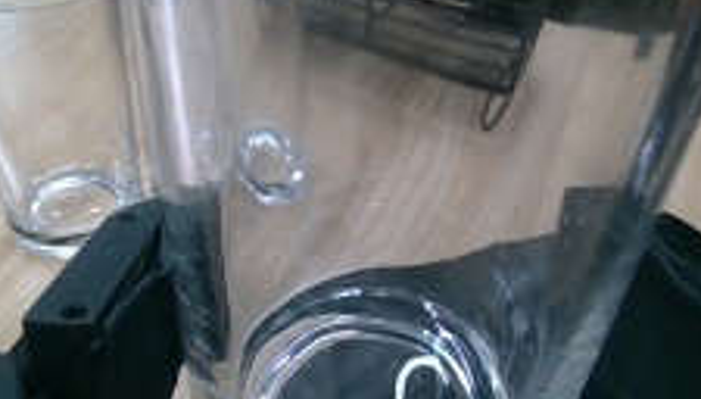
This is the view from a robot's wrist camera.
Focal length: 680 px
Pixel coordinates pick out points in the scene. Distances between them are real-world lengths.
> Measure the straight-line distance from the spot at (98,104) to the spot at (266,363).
0.183 meters
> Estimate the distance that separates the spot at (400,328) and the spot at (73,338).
0.035 meters
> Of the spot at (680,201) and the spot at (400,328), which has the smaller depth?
the spot at (400,328)
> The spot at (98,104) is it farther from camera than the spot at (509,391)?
yes
